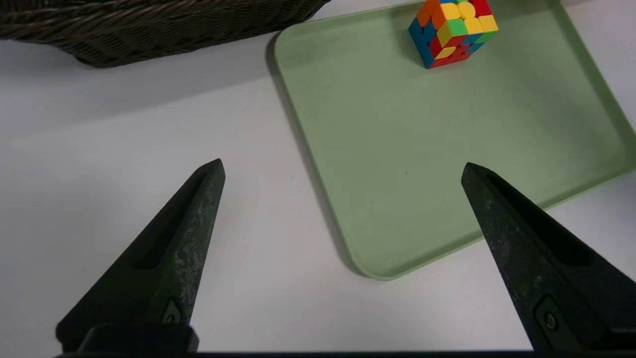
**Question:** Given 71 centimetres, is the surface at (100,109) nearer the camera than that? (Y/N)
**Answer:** Y

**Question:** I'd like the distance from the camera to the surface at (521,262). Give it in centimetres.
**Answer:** Around 8.9 centimetres.

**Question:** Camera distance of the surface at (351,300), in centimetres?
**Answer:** Approximately 28.4 centimetres.

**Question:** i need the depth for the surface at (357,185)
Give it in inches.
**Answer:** 12.1 inches, roughly.

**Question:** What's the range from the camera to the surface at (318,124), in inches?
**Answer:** I'd estimate 12.5 inches.

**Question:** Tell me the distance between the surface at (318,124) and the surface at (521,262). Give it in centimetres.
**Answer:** Straight line: 24.8 centimetres.

